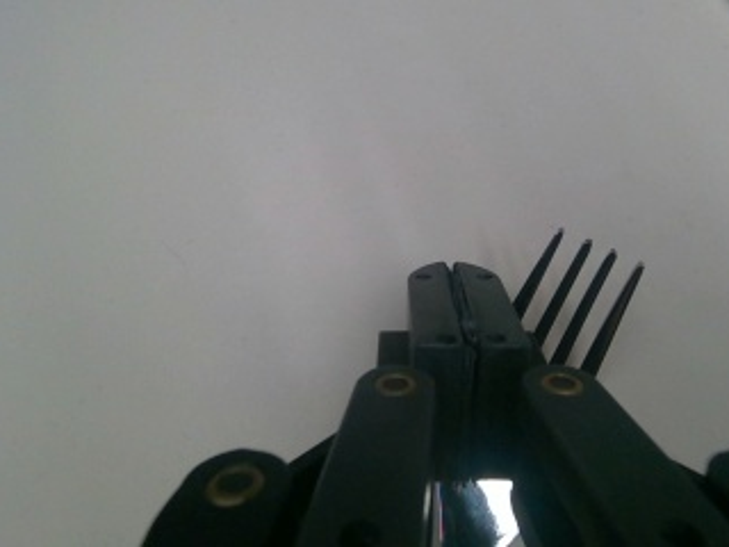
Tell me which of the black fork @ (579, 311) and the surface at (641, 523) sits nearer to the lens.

surface at (641, 523)

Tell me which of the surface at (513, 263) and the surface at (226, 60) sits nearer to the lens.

surface at (513, 263)

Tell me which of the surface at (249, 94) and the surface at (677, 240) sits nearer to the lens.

surface at (677, 240)

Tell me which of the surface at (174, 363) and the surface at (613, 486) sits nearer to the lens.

surface at (613, 486)

